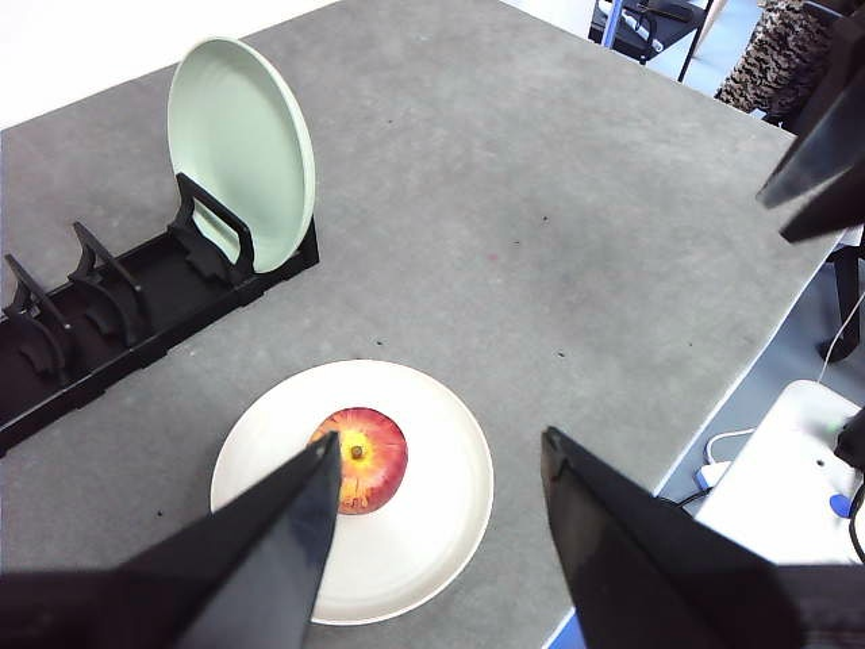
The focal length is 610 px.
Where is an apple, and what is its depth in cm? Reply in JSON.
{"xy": [361, 457], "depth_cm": 44.0}
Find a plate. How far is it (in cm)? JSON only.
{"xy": [433, 541], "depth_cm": 43.9}
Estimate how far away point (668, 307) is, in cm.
60.1
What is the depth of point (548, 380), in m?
0.54
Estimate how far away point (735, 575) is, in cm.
6.4
